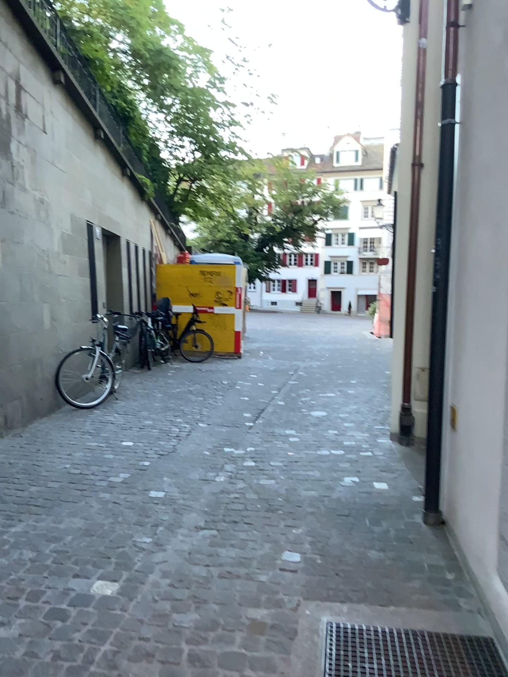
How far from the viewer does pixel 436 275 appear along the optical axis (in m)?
3.22

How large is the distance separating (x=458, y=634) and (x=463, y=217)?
1.98 metres

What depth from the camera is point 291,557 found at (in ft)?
9.36

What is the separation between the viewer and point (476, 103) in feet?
8.91

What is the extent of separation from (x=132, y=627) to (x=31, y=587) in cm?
57

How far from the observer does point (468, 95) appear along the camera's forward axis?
9.39ft

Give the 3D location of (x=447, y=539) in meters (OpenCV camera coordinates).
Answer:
(1.05, 1.13, 3.05)

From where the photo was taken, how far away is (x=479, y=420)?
2.56 meters

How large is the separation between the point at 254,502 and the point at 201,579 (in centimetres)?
105

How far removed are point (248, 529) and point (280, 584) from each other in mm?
642

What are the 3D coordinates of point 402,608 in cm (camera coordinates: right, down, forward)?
(63, 118, 239)

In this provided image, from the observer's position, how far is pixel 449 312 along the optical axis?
3107mm

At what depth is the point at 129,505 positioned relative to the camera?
3.50 metres

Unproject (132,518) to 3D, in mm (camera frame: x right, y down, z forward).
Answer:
(-705, 1095, 3295)

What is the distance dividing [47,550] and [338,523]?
1599 mm

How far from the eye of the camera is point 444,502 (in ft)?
10.6

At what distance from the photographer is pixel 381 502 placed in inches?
143
